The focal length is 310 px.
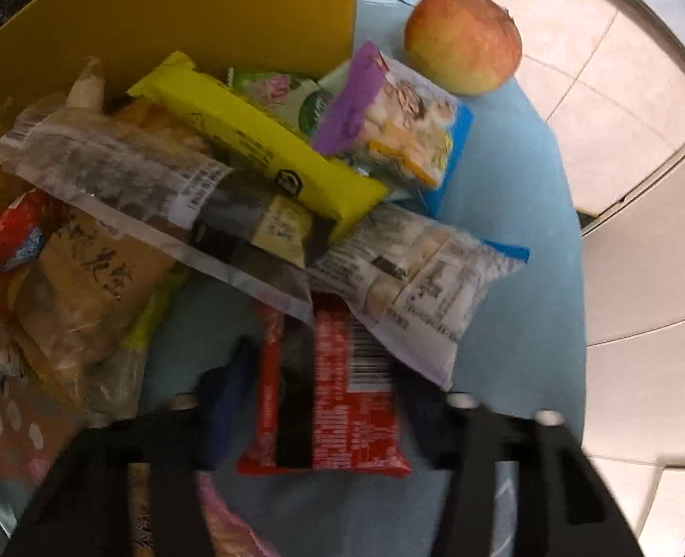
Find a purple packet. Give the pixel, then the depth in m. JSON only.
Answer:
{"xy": [393, 119], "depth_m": 0.116}

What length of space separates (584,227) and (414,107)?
1104 mm

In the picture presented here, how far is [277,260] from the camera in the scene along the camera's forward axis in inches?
3.62

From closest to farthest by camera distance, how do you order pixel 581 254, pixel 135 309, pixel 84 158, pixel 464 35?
pixel 84 158 < pixel 135 309 < pixel 464 35 < pixel 581 254

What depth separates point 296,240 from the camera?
9.7cm

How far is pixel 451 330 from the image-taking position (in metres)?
0.09

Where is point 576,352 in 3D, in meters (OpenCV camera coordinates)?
(0.126, 0.041, 0.127)

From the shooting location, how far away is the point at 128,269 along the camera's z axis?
0.09 m

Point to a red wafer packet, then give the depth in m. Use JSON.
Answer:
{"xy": [338, 393], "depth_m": 0.098}

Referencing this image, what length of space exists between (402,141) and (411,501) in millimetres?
153

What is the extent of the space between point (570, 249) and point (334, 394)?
0.503 feet

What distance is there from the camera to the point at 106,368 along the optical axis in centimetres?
9.3

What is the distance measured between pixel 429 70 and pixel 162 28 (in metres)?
0.16

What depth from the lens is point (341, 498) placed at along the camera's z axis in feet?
0.34

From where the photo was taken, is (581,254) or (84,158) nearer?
(84,158)

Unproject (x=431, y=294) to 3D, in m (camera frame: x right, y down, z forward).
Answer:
(0.028, 0.005, 0.095)

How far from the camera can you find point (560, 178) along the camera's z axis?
6.19 inches

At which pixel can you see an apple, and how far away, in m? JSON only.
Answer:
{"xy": [463, 39], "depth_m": 0.123}

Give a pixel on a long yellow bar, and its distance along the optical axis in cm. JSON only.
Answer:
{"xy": [258, 139], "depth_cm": 10.9}

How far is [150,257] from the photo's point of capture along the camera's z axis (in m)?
0.10

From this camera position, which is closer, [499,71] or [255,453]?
[255,453]
